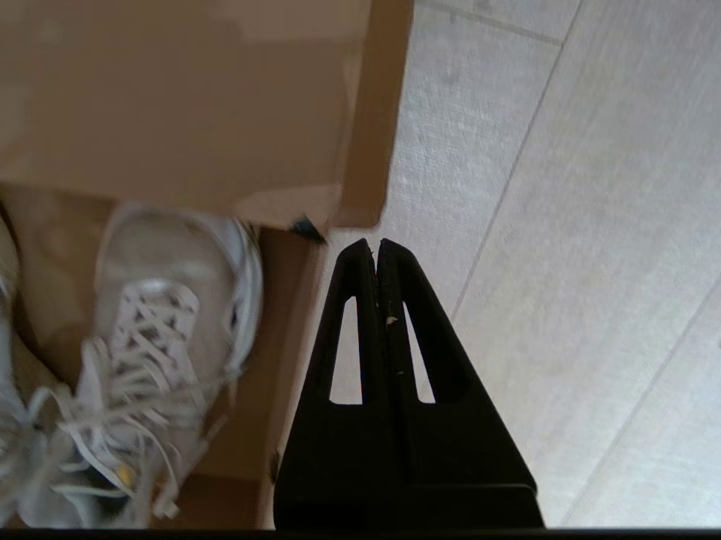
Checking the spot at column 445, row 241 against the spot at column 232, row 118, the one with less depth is the spot at column 232, row 118.
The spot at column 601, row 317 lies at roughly 39.6 cm from the camera.
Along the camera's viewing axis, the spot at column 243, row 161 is 20.5 cm out.
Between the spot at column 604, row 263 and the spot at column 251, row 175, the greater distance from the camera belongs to the spot at column 604, row 263.
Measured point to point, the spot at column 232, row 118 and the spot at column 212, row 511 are 36.3 cm apart.
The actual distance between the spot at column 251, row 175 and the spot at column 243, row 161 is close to 0.6 cm.
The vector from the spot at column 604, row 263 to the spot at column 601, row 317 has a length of 5.0 cm.
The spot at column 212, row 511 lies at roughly 42.1 cm from the camera.
